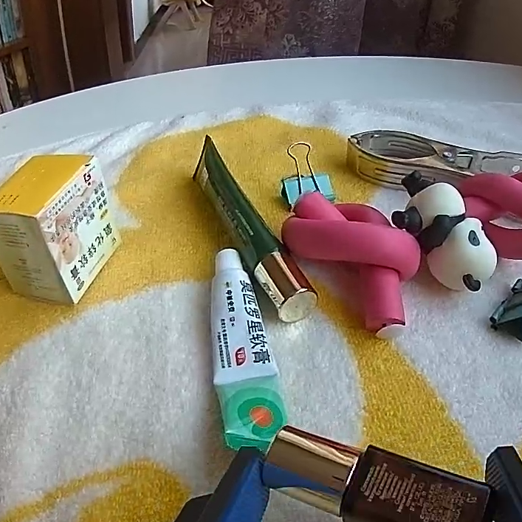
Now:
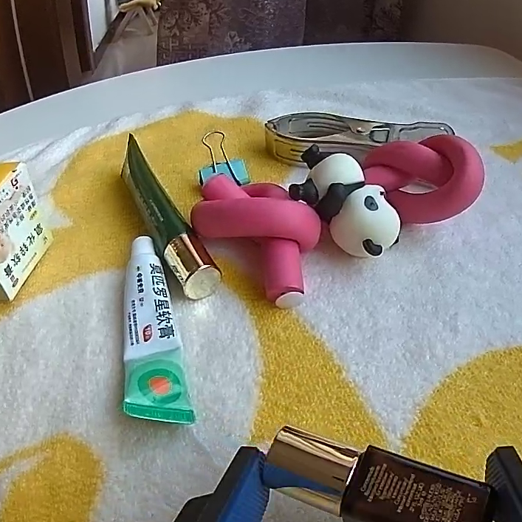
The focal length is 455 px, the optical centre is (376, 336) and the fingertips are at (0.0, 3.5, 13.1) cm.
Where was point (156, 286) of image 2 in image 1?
[247, 305]
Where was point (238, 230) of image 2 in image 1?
[337, 254]
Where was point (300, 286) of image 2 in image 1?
[402, 319]
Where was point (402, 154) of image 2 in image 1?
[497, 187]
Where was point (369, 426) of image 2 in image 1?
[473, 466]
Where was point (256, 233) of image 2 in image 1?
[357, 259]
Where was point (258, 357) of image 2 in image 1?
[359, 389]
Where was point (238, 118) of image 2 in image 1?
[312, 128]
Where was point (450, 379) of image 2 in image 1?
out of view
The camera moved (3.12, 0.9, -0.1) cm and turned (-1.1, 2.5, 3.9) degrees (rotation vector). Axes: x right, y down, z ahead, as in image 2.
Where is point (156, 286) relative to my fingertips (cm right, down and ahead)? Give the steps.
Same point in image 1: (247, 305)
Lens distortion: too large to triangulate
Depth ~ 16.6 cm
Right of the camera ~ -8.8 cm
Down from the camera ~ -2.0 cm
Offset = (right, down, depth) - fingertips = (-8.8, -2.0, 16.6) - (0.0, 3.5, 13.1) = (-8.8, -5.5, 3.5) cm
Between the fingers? no
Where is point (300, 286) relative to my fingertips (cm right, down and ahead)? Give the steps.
Same point in image 1: (402, 319)
Lens distortion: small
Corrected for the turn = (402, 319) rotated by (1.1, -2.5, -3.9) degrees = (381, 309)
Parallax in x = 381 - 300 = 81 px
Pixels from centre = 381 - 376 = 5 px
Depth = (focal length * move right - pixels from centre * move ahead) / parallax = (455 * 3.12 - 5 * (-0.1)) / 81 = (1419.6 - (-0.5)) / 81 = 1420.1 / 81 = 17.5 cm
Right of the camera = (x - centre x) * depth / focal length = (300 - 376) * 17.5 / 455 = -2.9 cm
Down from the camera = (y - centre y) * depth / focal length = (286 - 336) * 17.5 / 455 = -1.9 cm
Offset = (right, down, depth) - fingertips = (-2.9, -1.9, 17.5) - (0.0, 3.5, 13.1) = (-2.9, -5.4, 4.4) cm
Between the fingers? no
